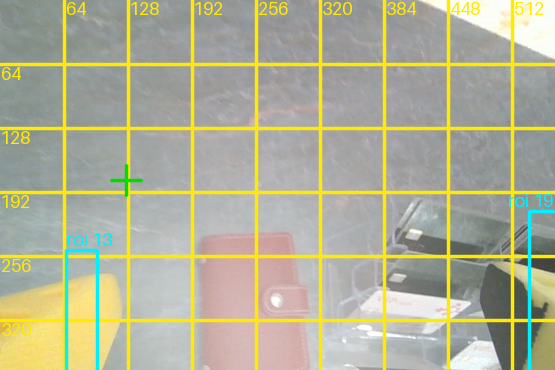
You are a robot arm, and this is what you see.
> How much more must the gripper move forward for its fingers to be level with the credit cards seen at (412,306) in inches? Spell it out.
five inches
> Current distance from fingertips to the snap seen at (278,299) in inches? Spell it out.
eight inches
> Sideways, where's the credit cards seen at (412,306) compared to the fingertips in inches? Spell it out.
three inches to the right
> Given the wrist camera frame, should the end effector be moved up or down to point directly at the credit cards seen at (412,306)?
down
